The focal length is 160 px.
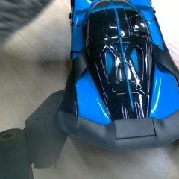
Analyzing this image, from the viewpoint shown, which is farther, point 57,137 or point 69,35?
point 69,35

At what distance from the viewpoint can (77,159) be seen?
96 millimetres

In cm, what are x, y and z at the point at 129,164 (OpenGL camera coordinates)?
(2.3, -4.3, -9.0)

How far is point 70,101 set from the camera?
71mm

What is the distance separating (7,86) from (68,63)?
1.86 inches

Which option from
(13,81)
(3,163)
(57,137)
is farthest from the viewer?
(13,81)

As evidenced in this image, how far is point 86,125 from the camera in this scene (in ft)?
0.204

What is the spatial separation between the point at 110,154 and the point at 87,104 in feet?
0.140

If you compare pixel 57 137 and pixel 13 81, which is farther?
pixel 13 81

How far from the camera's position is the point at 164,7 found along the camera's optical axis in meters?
0.154

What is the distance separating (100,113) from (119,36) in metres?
0.039

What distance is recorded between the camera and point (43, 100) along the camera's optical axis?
0.389ft

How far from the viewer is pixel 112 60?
85 millimetres

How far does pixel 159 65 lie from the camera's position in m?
0.082

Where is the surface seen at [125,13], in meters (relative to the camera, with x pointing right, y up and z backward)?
(0.019, 0.041, -0.085)

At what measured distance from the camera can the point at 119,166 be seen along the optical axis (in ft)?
0.296

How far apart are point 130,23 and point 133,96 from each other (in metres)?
0.038
